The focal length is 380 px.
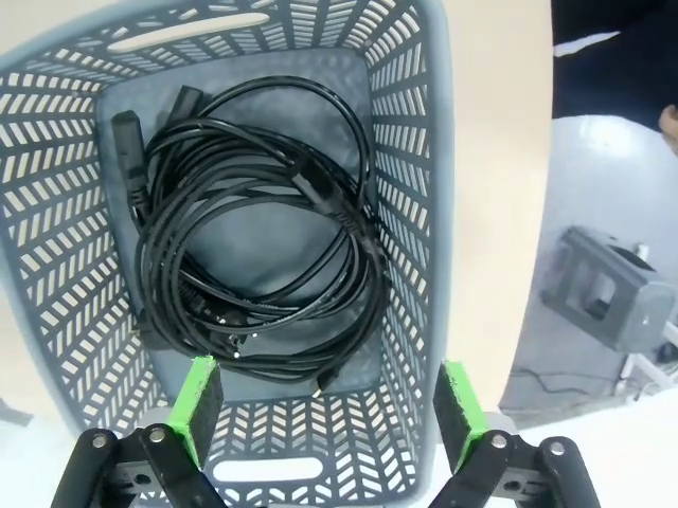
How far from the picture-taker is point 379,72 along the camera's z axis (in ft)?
0.69

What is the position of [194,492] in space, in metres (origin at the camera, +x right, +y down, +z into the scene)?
(-0.032, 0.051, 0.070)

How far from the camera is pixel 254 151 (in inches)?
9.22

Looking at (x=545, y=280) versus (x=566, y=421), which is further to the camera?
(x=566, y=421)

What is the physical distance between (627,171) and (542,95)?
4.357ft

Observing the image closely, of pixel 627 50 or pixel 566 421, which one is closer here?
pixel 627 50

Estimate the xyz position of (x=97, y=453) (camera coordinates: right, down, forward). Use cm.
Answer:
(-6.1, 4.8, 7.5)

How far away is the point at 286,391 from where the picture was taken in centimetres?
32.5

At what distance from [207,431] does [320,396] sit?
23.0cm

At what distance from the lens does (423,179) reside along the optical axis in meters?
0.17

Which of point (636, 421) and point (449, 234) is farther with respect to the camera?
point (636, 421)

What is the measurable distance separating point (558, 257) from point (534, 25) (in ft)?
4.05

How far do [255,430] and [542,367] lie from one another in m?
1.51

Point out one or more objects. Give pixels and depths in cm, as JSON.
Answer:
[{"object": "grey lattice basket", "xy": [418, 212], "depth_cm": 17.8}]

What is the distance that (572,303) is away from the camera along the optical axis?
1.30 meters

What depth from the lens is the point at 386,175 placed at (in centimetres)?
23.6

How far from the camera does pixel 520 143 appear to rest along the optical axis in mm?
264

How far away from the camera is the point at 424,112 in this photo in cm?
15.0
